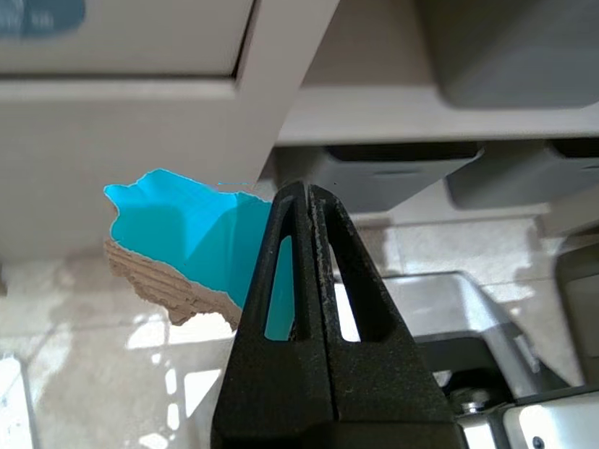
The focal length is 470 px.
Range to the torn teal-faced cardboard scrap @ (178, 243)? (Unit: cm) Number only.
15.8
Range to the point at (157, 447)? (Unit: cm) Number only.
78.3
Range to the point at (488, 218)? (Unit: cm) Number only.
107.6
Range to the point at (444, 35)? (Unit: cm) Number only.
56.7
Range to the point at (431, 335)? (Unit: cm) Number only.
71.7
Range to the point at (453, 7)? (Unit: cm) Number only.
54.3
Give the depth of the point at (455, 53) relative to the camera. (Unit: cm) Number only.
54.9
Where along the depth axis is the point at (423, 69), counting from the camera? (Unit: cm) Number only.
59.4
